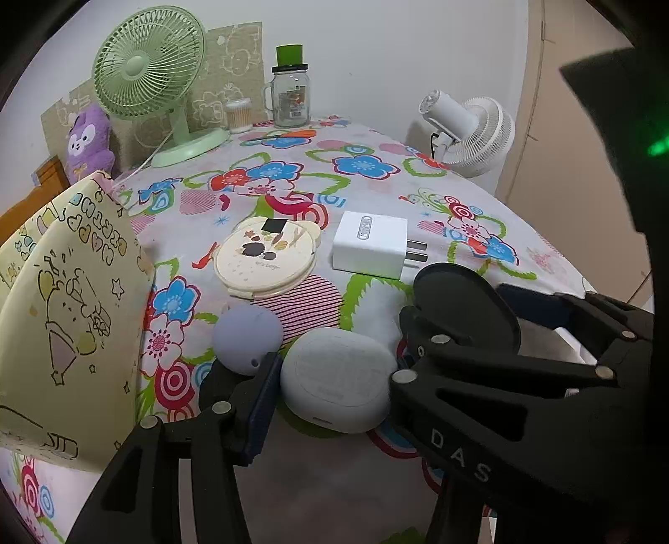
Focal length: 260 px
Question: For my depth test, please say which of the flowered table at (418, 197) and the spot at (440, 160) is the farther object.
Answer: The spot at (440, 160) is the more distant one.

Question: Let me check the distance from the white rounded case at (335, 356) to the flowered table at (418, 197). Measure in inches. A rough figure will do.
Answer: ~8 inches

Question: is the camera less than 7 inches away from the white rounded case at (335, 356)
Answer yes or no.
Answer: Yes.

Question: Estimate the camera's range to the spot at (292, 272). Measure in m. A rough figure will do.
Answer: Approximately 0.16 meters.

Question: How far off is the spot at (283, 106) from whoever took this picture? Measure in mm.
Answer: Roughly 402 millimeters.

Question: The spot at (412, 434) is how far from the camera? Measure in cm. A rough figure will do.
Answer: It's about 7 centimeters away.

